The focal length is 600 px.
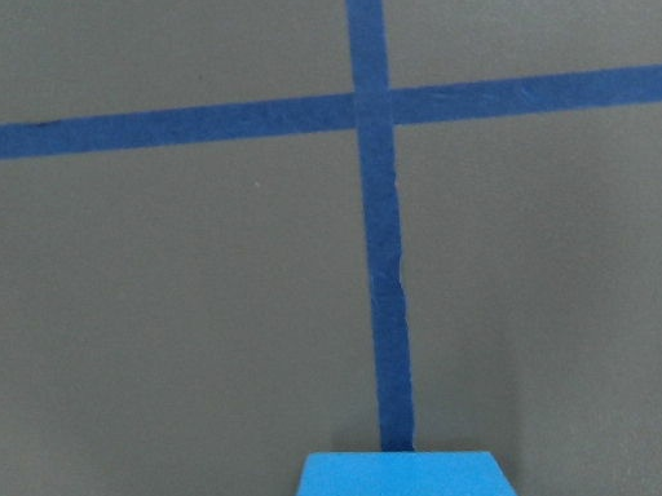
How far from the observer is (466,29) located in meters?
0.164

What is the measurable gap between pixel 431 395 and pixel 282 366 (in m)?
0.043

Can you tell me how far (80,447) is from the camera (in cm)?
17.8

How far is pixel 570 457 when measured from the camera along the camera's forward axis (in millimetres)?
165

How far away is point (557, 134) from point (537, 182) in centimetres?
1.4

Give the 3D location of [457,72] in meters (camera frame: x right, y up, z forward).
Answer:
(0.035, 0.049, 0.164)

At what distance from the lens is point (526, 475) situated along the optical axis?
0.166 meters

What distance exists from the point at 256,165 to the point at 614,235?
10.2cm

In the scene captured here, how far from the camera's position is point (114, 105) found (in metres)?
0.173

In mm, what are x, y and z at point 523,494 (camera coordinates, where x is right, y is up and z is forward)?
(54, -69, 167)

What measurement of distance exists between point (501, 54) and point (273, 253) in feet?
0.276

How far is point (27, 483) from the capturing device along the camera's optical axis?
0.180 meters

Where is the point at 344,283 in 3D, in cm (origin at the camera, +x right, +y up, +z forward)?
(0.4, -1.0, 16.9)

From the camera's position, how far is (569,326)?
0.538ft

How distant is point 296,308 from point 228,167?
0.045 metres

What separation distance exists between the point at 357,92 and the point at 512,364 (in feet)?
0.289

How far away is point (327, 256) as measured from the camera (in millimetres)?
169

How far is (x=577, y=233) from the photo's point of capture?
16.3 centimetres
